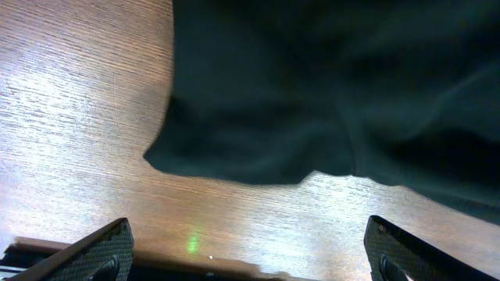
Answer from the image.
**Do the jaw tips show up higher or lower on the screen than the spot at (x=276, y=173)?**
lower

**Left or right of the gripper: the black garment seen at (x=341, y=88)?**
right

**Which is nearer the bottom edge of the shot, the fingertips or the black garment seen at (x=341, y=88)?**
the fingertips

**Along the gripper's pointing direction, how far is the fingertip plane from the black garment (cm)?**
10.1 cm

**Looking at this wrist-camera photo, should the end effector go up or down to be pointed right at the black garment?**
up

